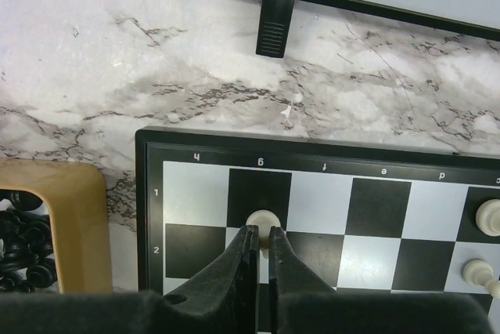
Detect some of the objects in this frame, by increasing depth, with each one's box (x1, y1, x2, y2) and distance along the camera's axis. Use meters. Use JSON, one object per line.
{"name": "black plastic stand", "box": [256, 0, 294, 58], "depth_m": 0.138}
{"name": "black chess piece", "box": [4, 191, 43, 211], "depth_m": 0.169}
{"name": "black chess piece", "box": [27, 216, 53, 259], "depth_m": 0.179}
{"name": "black chess piece", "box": [26, 259, 57, 289], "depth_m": 0.186}

